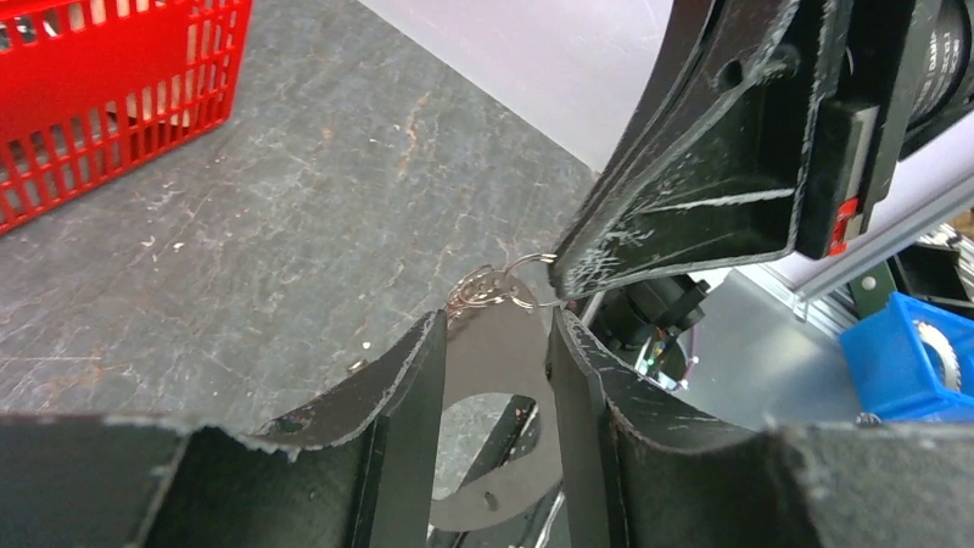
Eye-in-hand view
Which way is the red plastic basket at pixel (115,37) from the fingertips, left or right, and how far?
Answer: 29.3 cm to the left
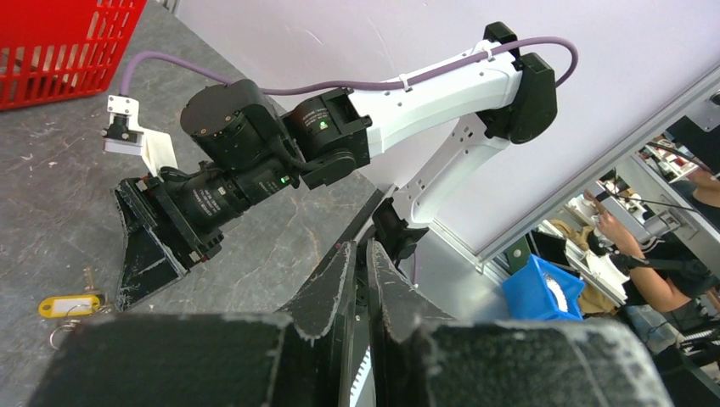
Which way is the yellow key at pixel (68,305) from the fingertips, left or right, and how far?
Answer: 30.6 cm to the left
